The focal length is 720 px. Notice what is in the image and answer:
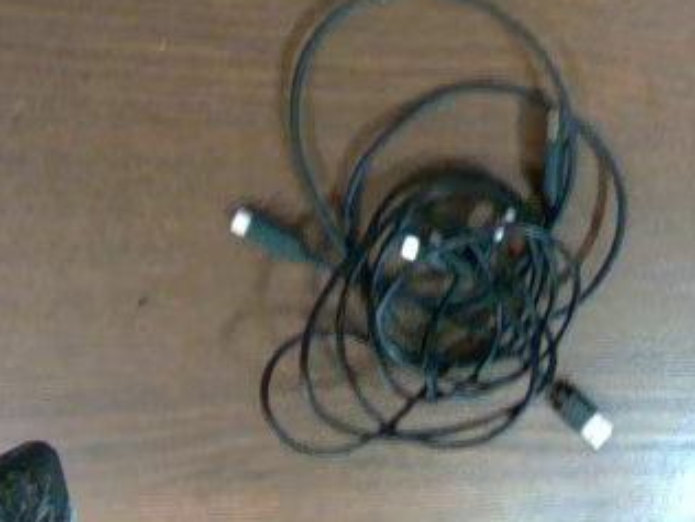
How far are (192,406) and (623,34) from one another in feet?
0.856

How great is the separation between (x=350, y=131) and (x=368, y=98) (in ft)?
0.054

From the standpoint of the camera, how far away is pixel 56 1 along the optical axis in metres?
0.300

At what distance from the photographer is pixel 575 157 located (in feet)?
1.047

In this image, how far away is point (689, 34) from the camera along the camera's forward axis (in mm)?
323

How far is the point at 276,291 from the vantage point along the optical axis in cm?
32.3

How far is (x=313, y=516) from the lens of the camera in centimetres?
33.9

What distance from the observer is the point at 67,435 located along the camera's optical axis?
324mm

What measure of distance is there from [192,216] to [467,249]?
122 mm

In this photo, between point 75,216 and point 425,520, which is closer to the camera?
point 75,216

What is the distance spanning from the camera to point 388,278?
0.323 meters

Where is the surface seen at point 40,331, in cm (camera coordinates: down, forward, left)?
(2.9, 31.7, 12.9)

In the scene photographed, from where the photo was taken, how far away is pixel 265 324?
32.5 centimetres

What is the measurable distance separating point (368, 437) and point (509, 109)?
0.165m

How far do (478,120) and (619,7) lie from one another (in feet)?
0.283

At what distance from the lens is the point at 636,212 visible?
33.2cm

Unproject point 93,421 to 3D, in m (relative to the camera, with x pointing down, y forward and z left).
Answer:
(0.069, 0.325, 0.109)

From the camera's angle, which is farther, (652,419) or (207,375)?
(652,419)

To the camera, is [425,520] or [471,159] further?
[425,520]

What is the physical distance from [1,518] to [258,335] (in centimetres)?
24.0

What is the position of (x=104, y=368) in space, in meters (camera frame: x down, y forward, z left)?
(0.046, 0.322, 0.104)
